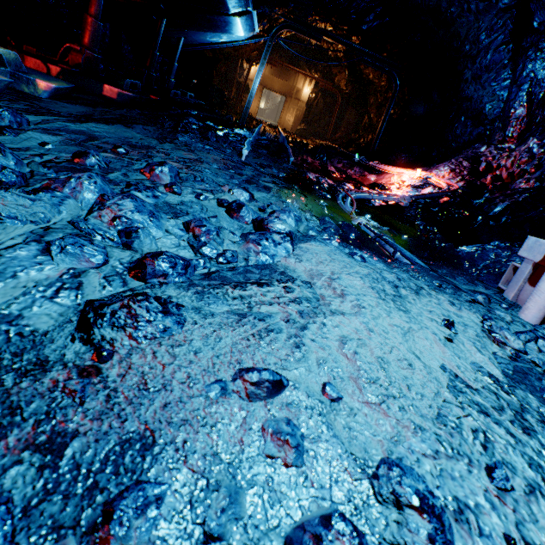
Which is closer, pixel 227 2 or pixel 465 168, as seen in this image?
pixel 227 2

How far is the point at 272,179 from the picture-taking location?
3.52 meters

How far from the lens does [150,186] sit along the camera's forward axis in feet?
5.56

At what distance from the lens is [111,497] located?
0.42m

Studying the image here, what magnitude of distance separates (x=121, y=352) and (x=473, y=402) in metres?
1.11

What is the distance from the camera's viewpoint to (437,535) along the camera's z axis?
0.52 metres

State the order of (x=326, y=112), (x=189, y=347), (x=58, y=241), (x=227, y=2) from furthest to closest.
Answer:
1. (x=326, y=112)
2. (x=227, y=2)
3. (x=58, y=241)
4. (x=189, y=347)

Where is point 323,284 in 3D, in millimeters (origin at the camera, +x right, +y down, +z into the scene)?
(261, 59, 1406)

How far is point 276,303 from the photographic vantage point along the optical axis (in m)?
1.12

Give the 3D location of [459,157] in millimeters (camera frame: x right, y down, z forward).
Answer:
(4498, -2763, 6599)

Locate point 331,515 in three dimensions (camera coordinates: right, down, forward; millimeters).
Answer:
(103, 425, 482)

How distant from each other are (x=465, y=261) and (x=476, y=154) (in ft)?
16.7

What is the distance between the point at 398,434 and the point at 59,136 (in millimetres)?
2658

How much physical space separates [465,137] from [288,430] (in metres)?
9.45

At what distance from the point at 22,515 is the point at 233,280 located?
0.89 meters

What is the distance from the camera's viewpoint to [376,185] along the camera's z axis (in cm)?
589

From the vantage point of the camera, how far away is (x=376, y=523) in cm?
52

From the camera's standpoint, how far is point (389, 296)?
1.46 metres

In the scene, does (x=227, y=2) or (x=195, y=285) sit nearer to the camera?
(x=195, y=285)

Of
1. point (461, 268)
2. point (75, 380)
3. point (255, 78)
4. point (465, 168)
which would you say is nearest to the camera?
point (75, 380)

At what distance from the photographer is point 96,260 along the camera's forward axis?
0.95 metres

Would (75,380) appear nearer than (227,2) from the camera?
Yes

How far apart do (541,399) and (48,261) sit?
1.87m
